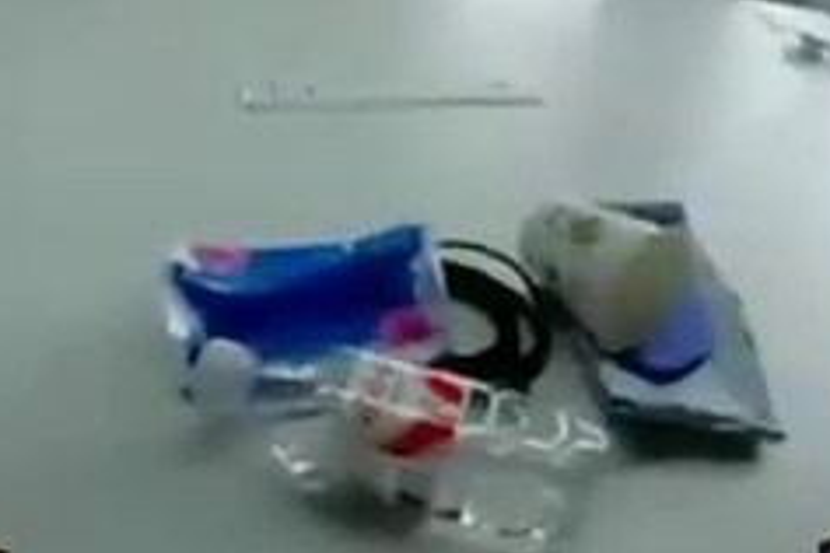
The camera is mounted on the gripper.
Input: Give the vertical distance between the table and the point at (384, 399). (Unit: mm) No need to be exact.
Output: It's 55 mm up.
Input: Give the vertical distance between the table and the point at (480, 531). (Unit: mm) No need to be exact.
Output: Its height is 0 mm.
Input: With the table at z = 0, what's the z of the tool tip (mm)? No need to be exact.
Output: The tips are 156 mm up.
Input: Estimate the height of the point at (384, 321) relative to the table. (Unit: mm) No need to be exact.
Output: It's 25 mm up.
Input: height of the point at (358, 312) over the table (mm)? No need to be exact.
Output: Its height is 25 mm.
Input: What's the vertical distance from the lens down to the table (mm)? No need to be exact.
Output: The camera is at 267 mm.
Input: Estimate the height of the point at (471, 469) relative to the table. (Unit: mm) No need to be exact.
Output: It's 41 mm up.
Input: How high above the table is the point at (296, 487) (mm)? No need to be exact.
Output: Its height is 0 mm.
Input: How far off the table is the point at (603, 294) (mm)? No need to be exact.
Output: It's 53 mm up.
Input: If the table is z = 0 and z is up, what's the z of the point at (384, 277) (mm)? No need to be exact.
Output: It's 43 mm up.
